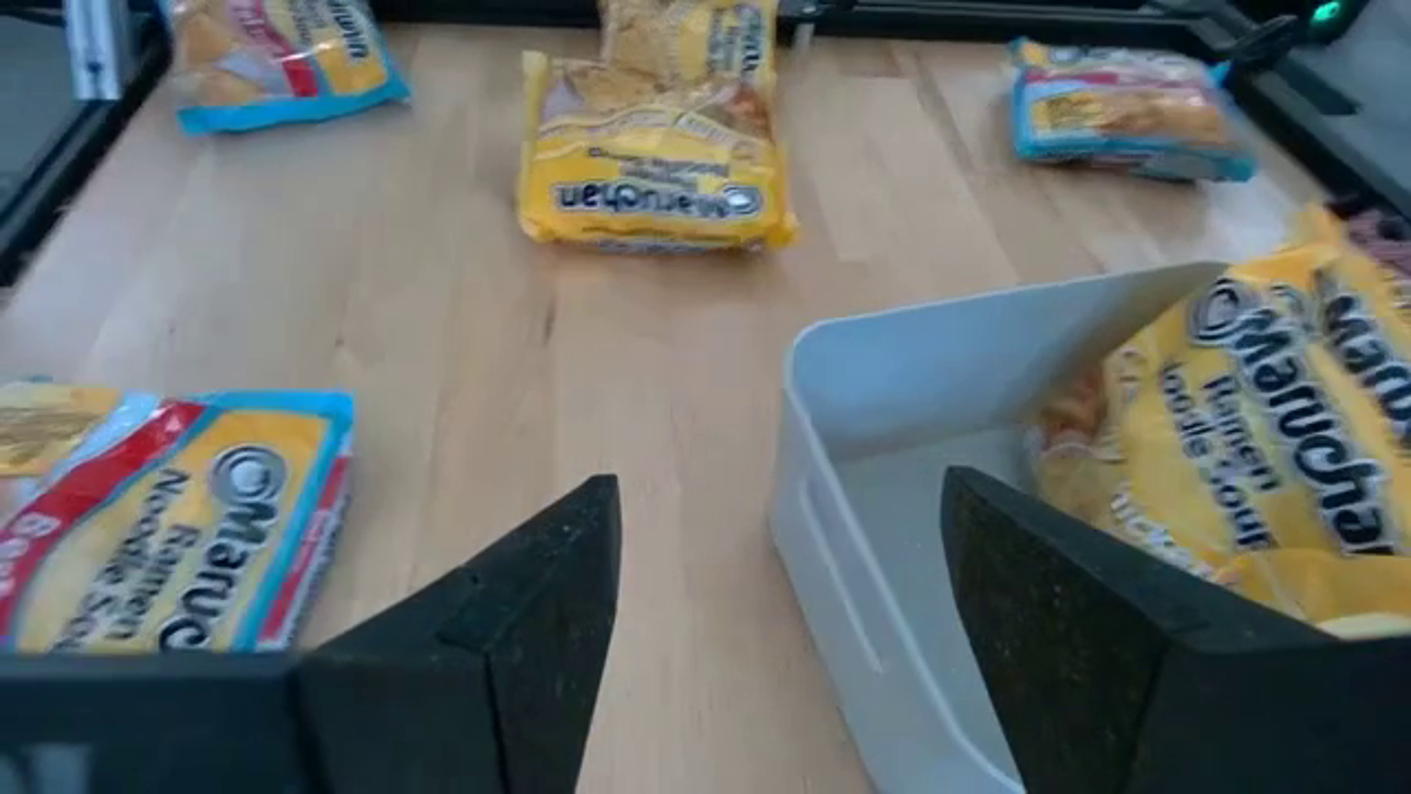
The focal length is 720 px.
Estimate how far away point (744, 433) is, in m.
0.29
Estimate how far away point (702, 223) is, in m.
0.34
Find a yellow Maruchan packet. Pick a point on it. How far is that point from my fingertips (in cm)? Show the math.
Where the fingertips would meet: pixel (772, 521), depth ≈ 10.9 cm
Yellow Maruchan packet: pixel (649, 157), depth ≈ 34.1 cm
Forward = object depth − fingertip depth = 34.1 − 10.9 = 23.2 cm
Right of the fingertips ≈ -3.6 cm
Down from the fingertips ≈ -13.3 cm
Total distance = √(forward² + right² + down²) = √(23.2² + (-3.6)² + (-13.3)²) = 27.0 cm
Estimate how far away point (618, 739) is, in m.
0.22
